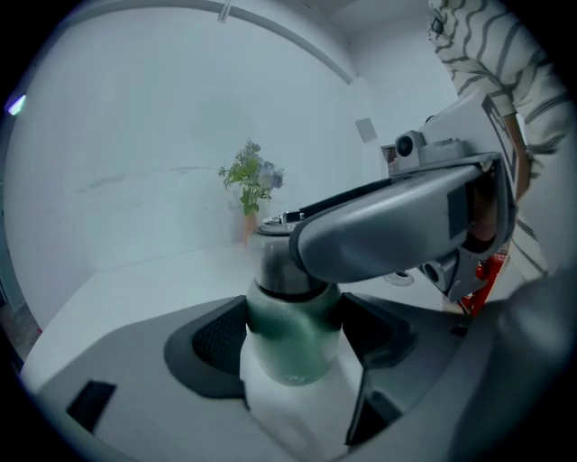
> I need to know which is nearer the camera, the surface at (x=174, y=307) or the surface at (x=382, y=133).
Closer: the surface at (x=174, y=307)
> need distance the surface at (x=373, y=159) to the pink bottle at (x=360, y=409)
No pink bottle in view, so I can't say.
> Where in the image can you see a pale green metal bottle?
(x=289, y=347)
